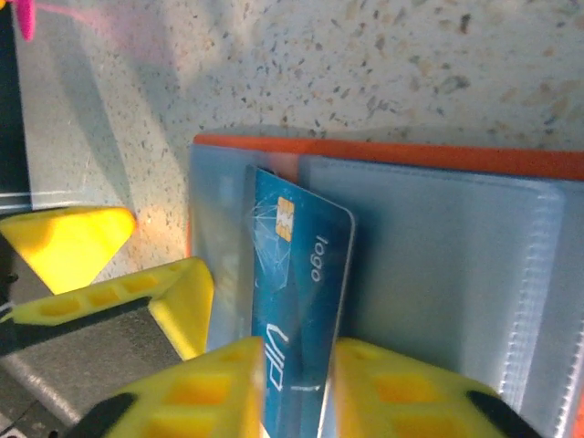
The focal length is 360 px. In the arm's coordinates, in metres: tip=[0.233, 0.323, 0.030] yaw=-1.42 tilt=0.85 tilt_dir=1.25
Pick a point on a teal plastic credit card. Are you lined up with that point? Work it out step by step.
Teal plastic credit card: pixel (297, 275)
Spot straight below the gripper: (317, 346)
Gap right in the picture ~ -0.007 m
Gap up in the picture ~ 0.019 m
Picture right, in the arm's axes = (cos(yaw), sin(yaw)) = (cos(-1.42), sin(-1.42)) = (0.150, -0.989)
Picture up, in the arm's axes = (-sin(yaw), cos(yaw)) = (0.989, 0.150)
Move = gap right * picture right + gap up * picture up = -0.007 * (0.150, -0.989) + 0.019 * (0.989, 0.150) = (0.018, 0.010) m
Target = tip + move = (0.233, 0.323) + (0.018, 0.010) = (0.251, 0.333) m
Distance to move = sqrt(0.018**2 + 0.010**2) = 0.021 m
Lined up (within 0.02 m)? 0.021 >= 0.02, so no
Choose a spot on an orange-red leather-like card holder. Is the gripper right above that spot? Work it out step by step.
Orange-red leather-like card holder: pixel (411, 158)
Spot straight below the gripper: (317, 346)
Gap right in the picture ~ 0.021 m
Gap up in the picture ~ 0.050 m
Picture right, in the arm's axes = (cos(yaw), sin(yaw)) = (cos(-1.42), sin(-1.42)) = (0.150, -0.989)
Picture up, in the arm's axes = (-sin(yaw), cos(yaw)) = (0.989, 0.150)
Move = gap right * picture right + gap up * picture up = 0.021 * (0.150, -0.989) + 0.050 * (0.989, 0.150) = (0.053, -0.013) m
Target = tip + move = (0.233, 0.323) + (0.053, -0.013) = (0.286, 0.310) m
Distance to move = sqrt(0.053**2 + (-0.013)**2) = 0.055 m
Lined up (within 0.02 m)? 0.055 >= 0.02, so no
